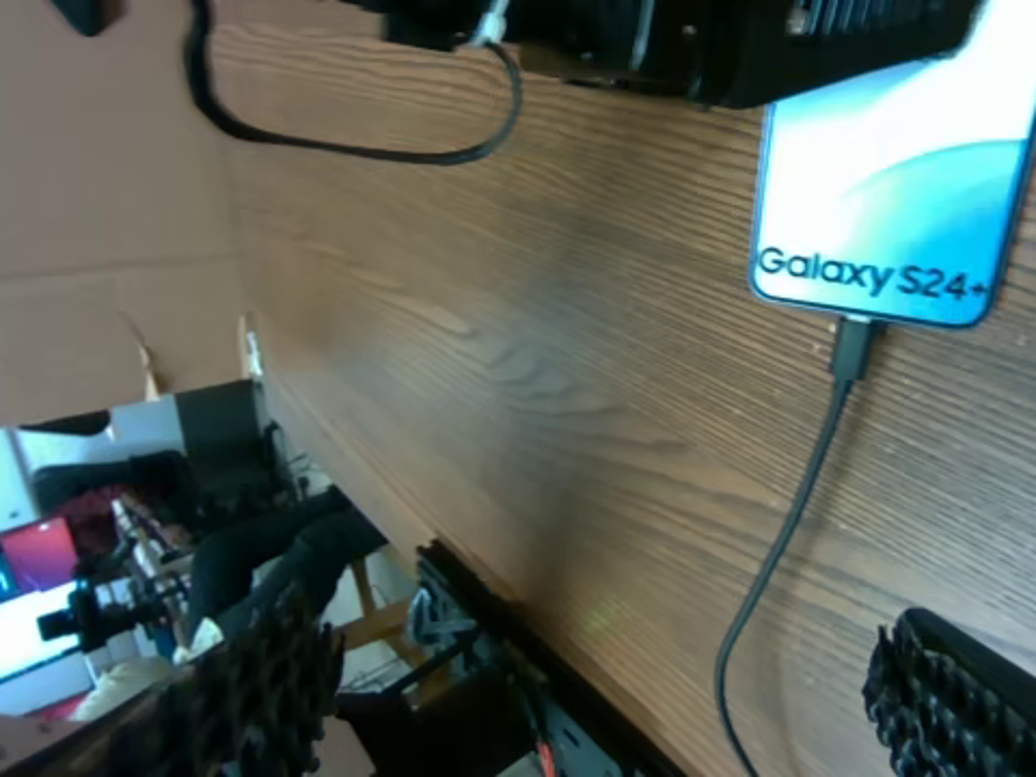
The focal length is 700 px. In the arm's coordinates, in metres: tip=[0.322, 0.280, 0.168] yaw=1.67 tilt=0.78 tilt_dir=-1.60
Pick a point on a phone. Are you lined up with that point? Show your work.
Phone: pixel (898, 150)
Going straight down, the gripper lands at: (1032, 361)
Offset right in the image ≈ -0.047 m
Offset up in the image ≈ 0.062 m
Image right, in the arm's axes = (cos(yaw), sin(yaw)) = (cos(1.67), sin(1.67)) = (-0.099, 0.995)
Image up, in the arm's axes = (-sin(yaw), cos(yaw)) = (-0.995, -0.099)
Move = offset right × image right + offset up × image up = -0.047 × (-0.099, 0.995) + 0.062 × (-0.995, -0.099) = (-0.057, -0.053) m
Target = tip + move = (0.322, 0.280) + (-0.057, -0.053) = (0.265, 0.227) m
Distance to move = √((-0.057)² + (-0.053)²) = 0.078 m
Lined up (within 0.02 m)? 0.078 ≥ 0.02, so no
